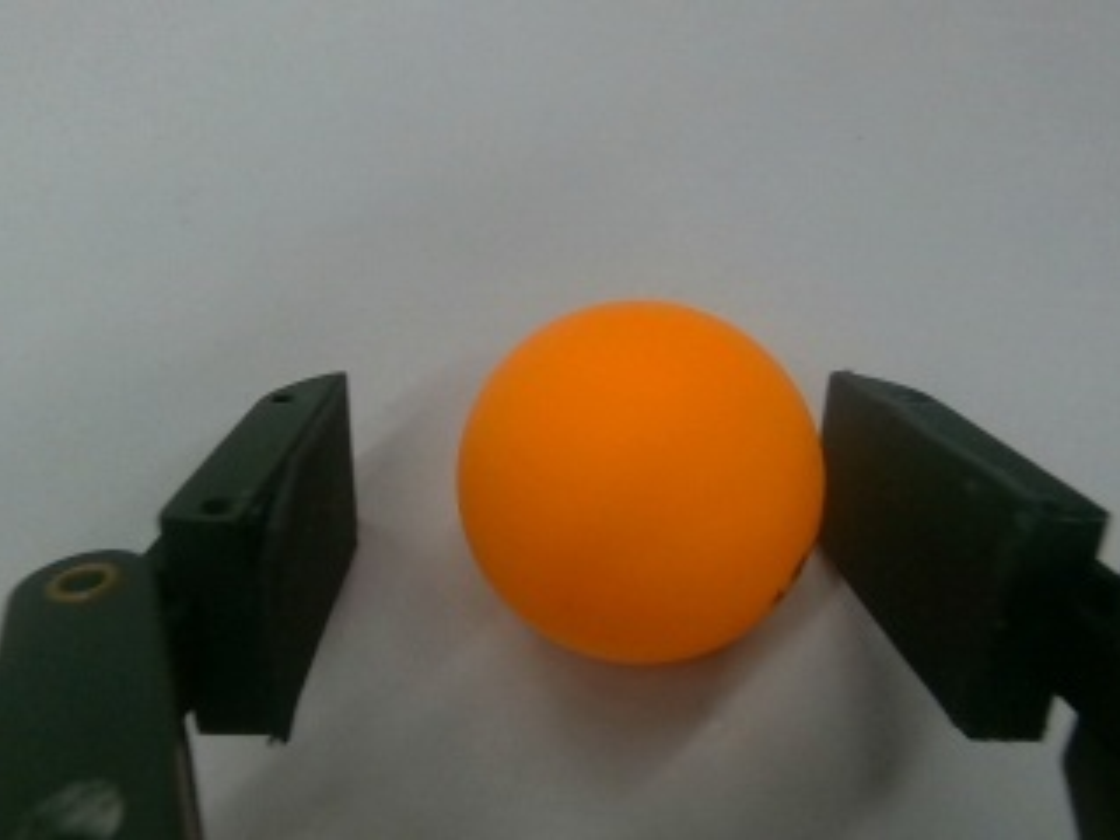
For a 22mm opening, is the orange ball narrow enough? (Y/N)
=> N.
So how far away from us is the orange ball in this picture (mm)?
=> Approximately 71mm.
